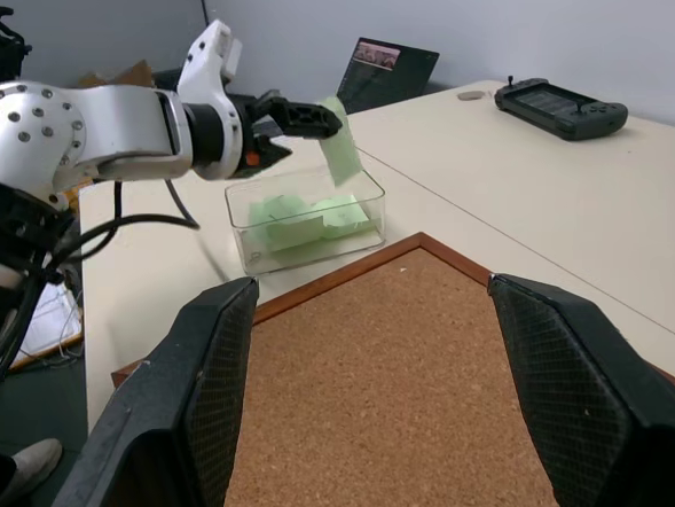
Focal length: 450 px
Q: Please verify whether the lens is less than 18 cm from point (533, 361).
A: Yep.
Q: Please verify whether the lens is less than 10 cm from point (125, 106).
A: Nope.
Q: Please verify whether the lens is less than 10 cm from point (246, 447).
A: Nope.
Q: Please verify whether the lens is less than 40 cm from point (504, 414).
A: Yep.
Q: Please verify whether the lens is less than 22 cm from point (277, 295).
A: Nope.
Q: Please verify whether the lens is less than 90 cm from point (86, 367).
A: Yep.
